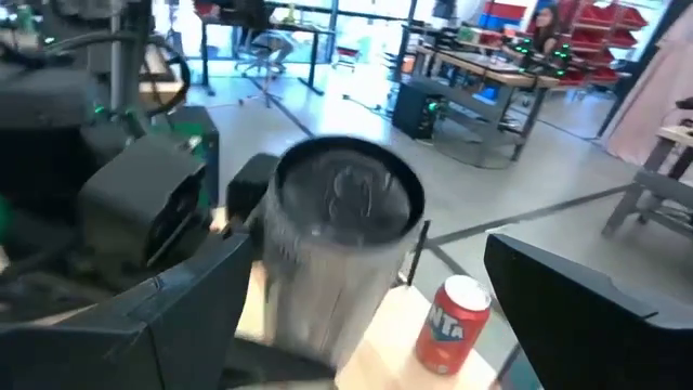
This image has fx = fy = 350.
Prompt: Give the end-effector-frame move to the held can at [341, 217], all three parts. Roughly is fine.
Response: Left 12 mm, up 3 mm and forward 19 mm.

